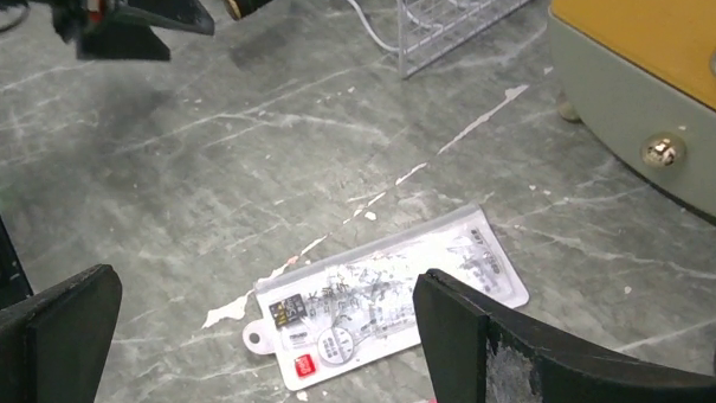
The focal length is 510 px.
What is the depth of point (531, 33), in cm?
45.0
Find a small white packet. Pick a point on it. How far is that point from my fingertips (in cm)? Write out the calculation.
Where the fingertips would meet: at (266, 279), depth: about 14.9 cm
Small white packet: at (337, 322), depth: about 35.9 cm
Ahead = object depth - fingertip depth = 35.9 - 14.9 = 21.0 cm
Right of the fingertips: about 4.2 cm
Down from the fingertips: about 5.7 cm
Straight-line distance = sqrt(ahead^2 + right^2 + down^2) = sqrt(21.0^2 + 4.2^2 + 5.7^2) = 22.2 cm
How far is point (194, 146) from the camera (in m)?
0.46
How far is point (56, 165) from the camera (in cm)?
48.6
